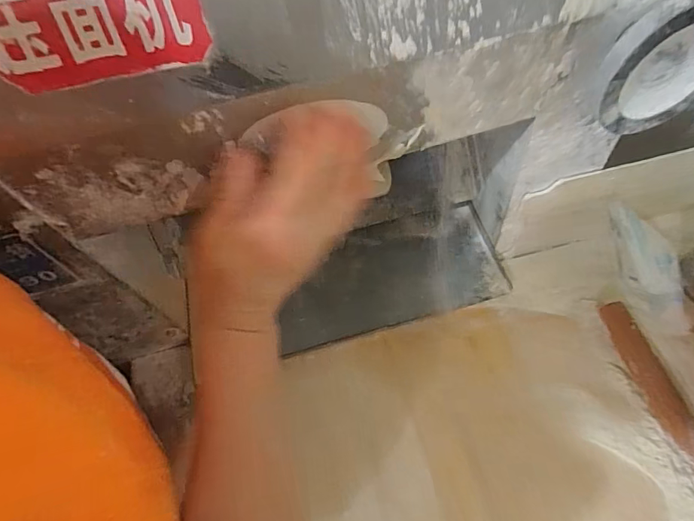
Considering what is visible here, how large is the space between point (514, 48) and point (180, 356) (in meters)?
0.454

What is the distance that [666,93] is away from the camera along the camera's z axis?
293 millimetres

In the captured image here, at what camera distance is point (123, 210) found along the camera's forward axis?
0.320 m

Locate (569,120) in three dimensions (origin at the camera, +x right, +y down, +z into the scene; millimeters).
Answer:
(185, -117, 351)

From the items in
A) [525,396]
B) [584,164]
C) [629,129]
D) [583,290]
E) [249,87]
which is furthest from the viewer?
[583,290]

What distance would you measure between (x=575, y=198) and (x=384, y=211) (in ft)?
0.703

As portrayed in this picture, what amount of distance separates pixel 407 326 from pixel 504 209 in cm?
17.0

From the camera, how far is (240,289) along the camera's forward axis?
11.75 inches

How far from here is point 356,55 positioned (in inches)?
10.16

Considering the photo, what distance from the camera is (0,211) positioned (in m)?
0.293

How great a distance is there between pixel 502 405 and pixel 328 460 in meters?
0.189

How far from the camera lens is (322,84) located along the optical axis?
26.4 centimetres

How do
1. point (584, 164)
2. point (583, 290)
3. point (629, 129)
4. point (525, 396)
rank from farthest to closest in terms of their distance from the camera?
point (583, 290) → point (525, 396) → point (584, 164) → point (629, 129)

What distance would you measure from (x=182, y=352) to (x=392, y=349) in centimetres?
23.9

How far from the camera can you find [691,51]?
27.0cm

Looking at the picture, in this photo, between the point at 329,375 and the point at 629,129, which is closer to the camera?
the point at 629,129

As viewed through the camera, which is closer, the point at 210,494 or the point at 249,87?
the point at 249,87

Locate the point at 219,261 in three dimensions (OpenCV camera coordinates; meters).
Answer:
(-0.081, 0.001, 0.290)

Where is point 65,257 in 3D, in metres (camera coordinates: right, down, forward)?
(-0.210, -0.002, 0.346)

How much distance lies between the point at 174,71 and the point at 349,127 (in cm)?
10.7

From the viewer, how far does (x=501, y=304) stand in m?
0.498

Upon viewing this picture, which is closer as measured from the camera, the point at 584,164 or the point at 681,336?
the point at 584,164

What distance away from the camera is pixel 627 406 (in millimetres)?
429
